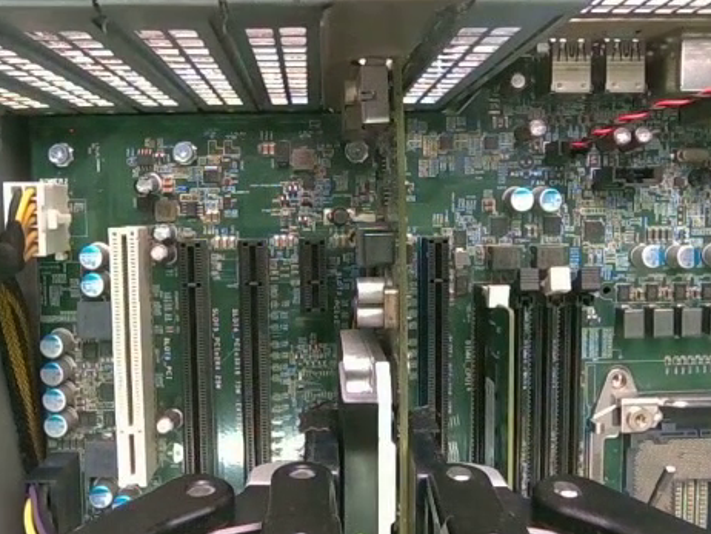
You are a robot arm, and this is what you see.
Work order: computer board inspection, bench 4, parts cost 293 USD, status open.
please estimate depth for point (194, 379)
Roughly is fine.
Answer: About 21 cm
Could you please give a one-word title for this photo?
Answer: Motherboard
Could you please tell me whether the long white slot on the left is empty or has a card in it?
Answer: It is empty.
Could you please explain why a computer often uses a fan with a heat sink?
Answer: The fan moves air across the heat sink to carry heat away and keep the parts from overheating.
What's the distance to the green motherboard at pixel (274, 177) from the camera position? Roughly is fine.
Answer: About 21 cm
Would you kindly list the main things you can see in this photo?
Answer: There is a green circuit board with expansion slots, memory slots, capacitors and cables, an upright card, vented metal panels, and black gripper parts.
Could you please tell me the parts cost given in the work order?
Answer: The parts cost is 293 USD.
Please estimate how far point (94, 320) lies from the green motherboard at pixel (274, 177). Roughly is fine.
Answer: About 8 cm
